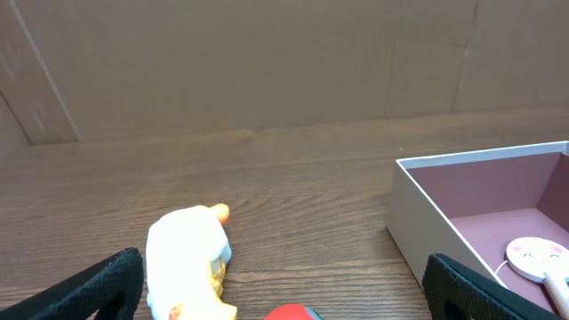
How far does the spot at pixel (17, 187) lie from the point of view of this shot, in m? 0.476 m.
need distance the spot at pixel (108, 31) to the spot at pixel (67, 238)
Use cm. 36.0 cm.
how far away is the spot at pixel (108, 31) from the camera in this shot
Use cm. 50.6 cm.
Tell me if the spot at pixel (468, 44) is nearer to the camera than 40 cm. No.
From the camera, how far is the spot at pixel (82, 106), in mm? 574 mm.
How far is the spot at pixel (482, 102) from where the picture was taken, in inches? 24.1 in.
